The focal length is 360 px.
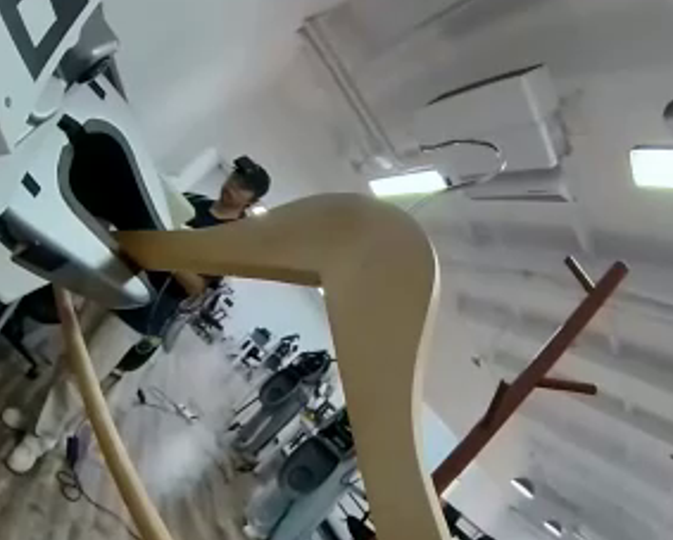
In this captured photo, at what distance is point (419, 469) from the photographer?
89 millimetres

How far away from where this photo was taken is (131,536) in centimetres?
129.5

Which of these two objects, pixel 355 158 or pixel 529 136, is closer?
pixel 529 136

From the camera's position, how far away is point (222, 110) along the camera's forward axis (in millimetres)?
3787

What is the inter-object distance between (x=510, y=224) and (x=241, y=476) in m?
3.35

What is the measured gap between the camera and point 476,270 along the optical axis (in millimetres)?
4079

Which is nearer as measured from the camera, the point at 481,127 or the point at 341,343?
the point at 341,343

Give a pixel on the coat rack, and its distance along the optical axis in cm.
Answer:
(512,405), 43.3 cm

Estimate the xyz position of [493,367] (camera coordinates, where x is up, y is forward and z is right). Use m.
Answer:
(-1.347, 4.707, 2.233)

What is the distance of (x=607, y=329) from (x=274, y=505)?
136.02 inches

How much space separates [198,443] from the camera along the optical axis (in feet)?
9.48

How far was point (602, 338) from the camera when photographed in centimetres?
309.0

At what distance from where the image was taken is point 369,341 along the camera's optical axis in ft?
0.37

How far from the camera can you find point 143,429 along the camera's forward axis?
8.016 feet

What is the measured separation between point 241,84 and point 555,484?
6.21m

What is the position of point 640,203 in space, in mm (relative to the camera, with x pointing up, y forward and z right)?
(581, 1878, 1908)

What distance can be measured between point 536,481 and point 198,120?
6114 mm

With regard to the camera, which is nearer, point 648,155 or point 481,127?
point 648,155

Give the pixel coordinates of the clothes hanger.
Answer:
(395, 343)
